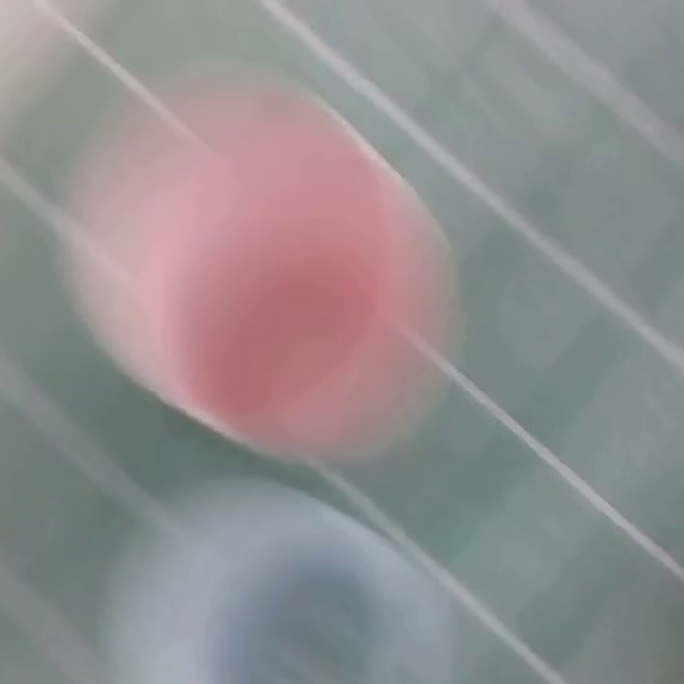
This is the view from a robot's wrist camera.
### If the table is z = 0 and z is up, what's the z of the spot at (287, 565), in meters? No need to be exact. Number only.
0.11

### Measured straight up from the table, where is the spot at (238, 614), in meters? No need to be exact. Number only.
0.12

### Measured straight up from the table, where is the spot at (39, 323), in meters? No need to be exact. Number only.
0.00

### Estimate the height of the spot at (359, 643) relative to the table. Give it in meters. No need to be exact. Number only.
0.11

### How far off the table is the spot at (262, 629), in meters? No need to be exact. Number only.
0.11

